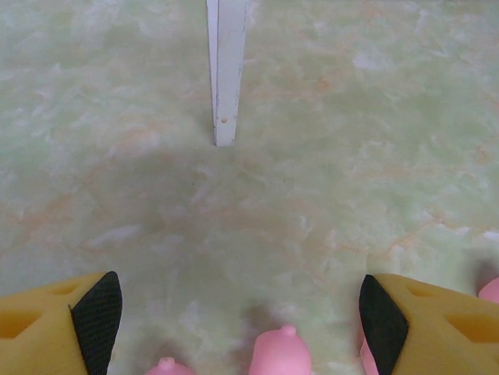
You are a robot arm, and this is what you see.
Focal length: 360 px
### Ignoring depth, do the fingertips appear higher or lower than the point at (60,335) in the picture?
higher

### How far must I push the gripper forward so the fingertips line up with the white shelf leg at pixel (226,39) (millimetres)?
85 mm

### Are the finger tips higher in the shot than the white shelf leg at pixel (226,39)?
no

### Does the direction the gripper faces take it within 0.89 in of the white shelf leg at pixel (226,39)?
no

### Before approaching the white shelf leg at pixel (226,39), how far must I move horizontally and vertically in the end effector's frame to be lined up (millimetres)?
left 8 mm and up 43 mm

